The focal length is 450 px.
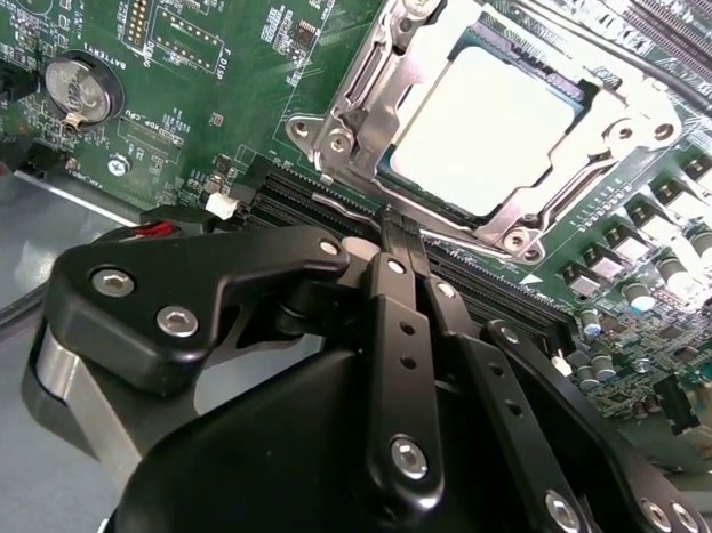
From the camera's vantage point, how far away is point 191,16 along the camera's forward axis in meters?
0.126

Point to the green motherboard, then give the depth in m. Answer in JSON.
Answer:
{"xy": [220, 96], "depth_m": 0.141}

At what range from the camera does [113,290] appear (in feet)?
0.236

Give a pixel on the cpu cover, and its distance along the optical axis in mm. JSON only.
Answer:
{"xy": [360, 101], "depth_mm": 130}

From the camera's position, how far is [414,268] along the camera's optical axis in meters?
0.126

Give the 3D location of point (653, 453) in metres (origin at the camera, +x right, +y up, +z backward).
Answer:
(0.137, -0.087, -0.207)

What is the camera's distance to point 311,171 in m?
0.154

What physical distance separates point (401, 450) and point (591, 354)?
0.165 meters

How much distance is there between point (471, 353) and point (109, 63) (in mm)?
136

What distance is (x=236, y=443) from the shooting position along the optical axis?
63mm

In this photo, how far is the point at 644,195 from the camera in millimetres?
146

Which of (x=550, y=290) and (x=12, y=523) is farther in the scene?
(x=550, y=290)

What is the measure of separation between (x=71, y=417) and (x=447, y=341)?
7.4 centimetres

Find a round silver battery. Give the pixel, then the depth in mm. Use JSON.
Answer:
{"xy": [80, 89], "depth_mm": 138}

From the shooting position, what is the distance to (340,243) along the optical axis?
11.6 cm

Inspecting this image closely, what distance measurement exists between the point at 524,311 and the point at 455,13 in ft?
0.381

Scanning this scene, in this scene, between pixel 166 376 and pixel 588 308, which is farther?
pixel 588 308

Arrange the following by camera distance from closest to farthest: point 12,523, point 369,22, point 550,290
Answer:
1. point 12,523
2. point 369,22
3. point 550,290

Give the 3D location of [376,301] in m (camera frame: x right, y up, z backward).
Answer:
(0.004, -0.008, -0.099)

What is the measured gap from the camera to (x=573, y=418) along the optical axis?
0.095 meters
